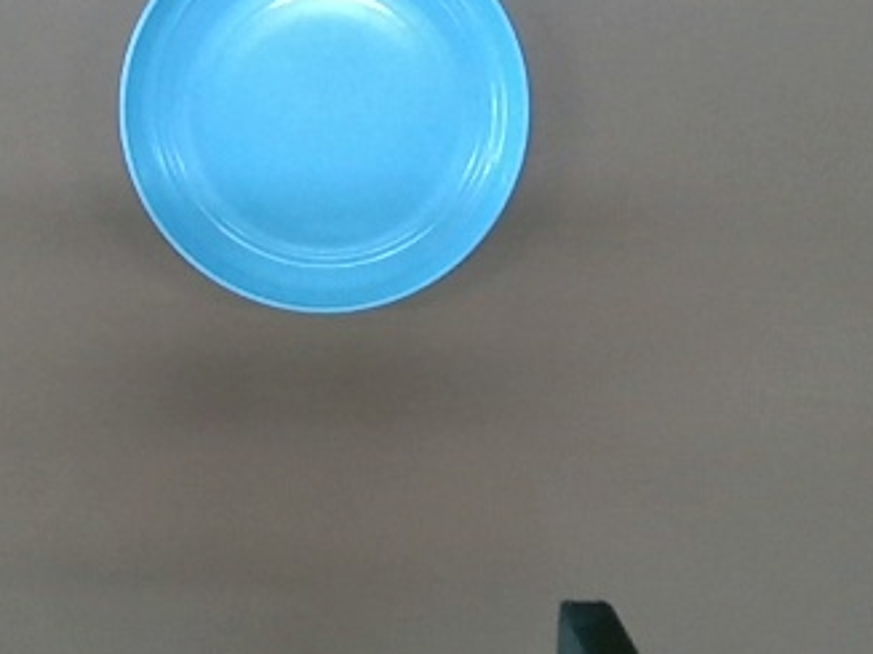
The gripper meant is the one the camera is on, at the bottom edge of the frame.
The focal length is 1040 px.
1. How far is it, along the gripper's heading, from the fingertips to the blue plate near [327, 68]? Reply in plain English.
The blue plate: 36.2 cm.
2. Can you confirm the blue plate lies to the right of the end effector? Answer yes or no.
yes
